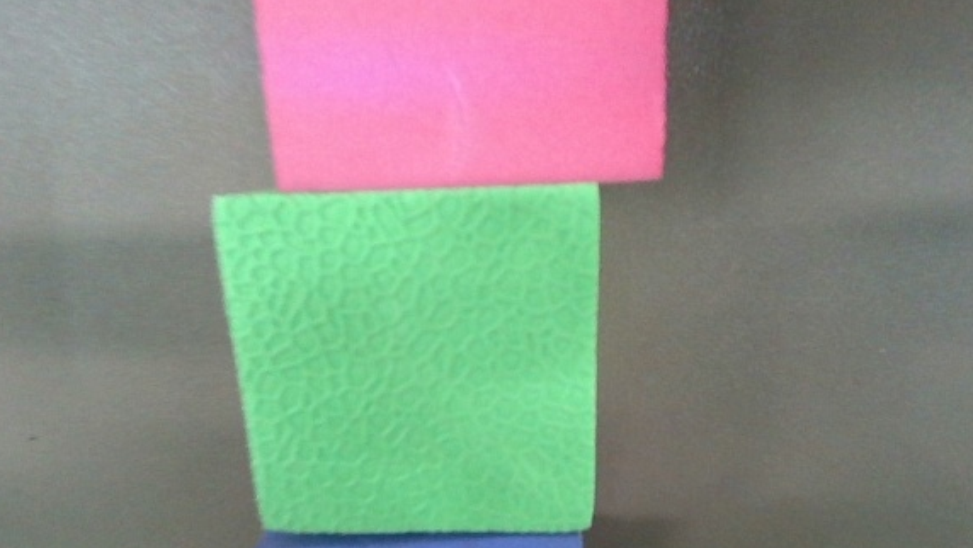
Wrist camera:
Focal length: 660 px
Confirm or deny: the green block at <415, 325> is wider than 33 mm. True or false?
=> true
